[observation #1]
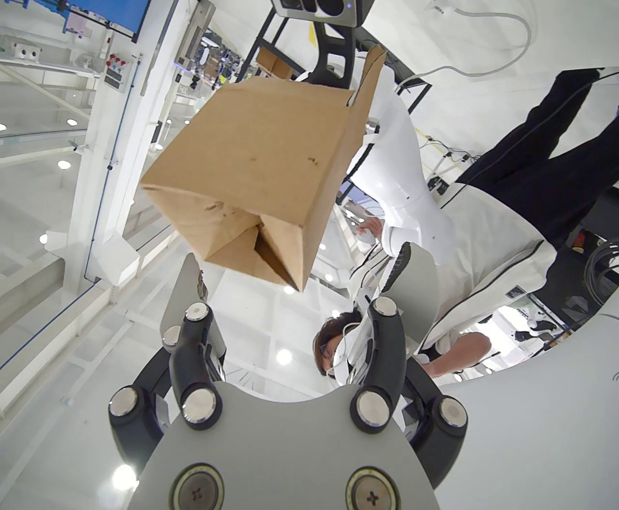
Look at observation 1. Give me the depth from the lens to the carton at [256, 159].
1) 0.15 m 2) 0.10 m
2)
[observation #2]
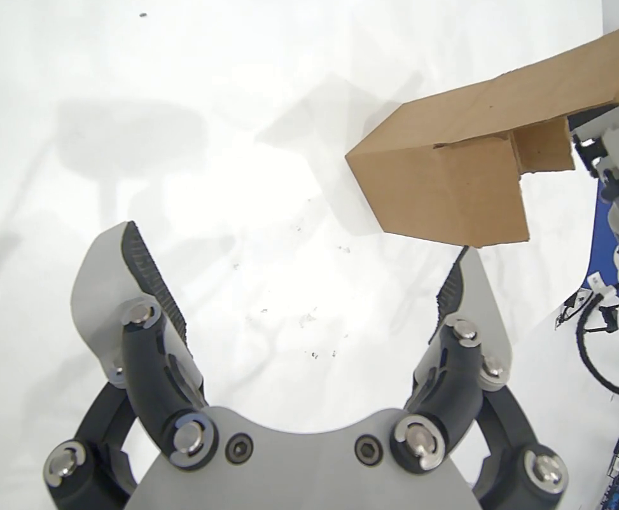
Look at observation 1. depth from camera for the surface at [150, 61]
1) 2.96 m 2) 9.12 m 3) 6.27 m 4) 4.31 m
1)
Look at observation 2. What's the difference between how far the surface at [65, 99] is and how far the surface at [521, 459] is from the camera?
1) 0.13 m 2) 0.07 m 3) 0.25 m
2)
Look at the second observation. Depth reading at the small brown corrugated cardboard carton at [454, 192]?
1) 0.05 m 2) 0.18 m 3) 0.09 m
2)
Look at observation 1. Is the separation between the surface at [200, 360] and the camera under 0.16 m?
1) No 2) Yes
2)
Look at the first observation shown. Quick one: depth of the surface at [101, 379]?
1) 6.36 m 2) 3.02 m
2)
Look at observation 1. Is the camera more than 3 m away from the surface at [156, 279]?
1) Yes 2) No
1)
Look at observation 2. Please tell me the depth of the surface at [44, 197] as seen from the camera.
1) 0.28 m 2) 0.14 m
2)
